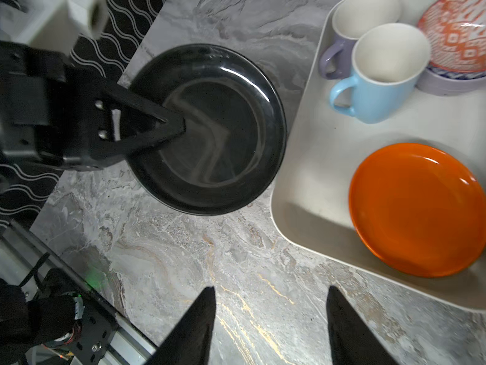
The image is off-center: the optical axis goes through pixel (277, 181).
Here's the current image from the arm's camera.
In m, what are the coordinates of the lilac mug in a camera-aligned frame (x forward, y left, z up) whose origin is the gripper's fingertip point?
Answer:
(0.194, -0.108, 0.226)
